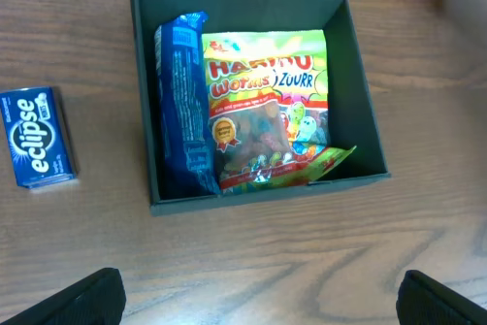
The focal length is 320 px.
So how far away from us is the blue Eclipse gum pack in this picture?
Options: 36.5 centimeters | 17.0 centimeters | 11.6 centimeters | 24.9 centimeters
24.9 centimeters
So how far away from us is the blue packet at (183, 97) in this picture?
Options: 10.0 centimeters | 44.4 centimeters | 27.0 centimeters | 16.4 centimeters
27.0 centimeters
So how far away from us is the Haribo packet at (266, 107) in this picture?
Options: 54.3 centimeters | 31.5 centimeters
31.5 centimeters
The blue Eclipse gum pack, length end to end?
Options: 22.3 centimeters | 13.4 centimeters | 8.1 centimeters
8.1 centimeters
